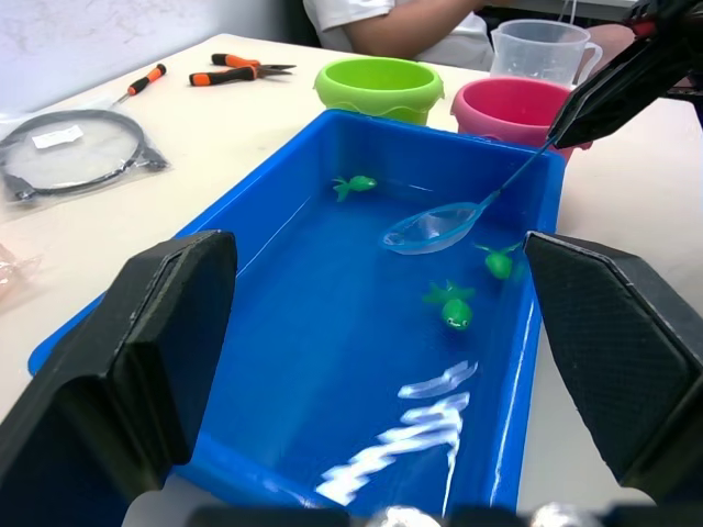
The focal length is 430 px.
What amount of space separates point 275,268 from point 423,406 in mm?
141

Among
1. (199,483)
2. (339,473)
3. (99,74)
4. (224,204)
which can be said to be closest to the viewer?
(199,483)

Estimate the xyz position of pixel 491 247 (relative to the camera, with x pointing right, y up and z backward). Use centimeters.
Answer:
(10.3, 1.2, -30.7)

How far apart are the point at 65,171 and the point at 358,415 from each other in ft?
1.26

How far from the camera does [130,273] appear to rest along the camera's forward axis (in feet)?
0.22

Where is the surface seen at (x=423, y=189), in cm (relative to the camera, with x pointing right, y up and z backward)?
(6.0, 5.9, -34.2)

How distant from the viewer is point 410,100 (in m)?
0.34

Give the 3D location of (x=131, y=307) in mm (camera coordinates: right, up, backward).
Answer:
(-31, -6, -61)

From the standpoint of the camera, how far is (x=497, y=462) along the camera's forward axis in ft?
0.49

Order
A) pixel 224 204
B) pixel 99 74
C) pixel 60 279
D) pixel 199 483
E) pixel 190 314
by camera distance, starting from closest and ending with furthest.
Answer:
pixel 190 314 < pixel 199 483 < pixel 224 204 < pixel 60 279 < pixel 99 74

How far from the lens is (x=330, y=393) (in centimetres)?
22.4

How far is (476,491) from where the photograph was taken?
0.506ft

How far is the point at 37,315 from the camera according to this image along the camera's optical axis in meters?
0.28

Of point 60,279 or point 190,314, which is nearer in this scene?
point 190,314

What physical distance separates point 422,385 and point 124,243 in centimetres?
25.8

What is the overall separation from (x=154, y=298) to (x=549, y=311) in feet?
0.25

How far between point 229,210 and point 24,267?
0.19m

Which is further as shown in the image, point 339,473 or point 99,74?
point 99,74

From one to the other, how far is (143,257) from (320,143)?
0.28 m

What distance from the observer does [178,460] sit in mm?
69

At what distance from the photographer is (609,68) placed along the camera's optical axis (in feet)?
0.76

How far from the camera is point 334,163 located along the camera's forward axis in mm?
357

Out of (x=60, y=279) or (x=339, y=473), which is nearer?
(x=339, y=473)
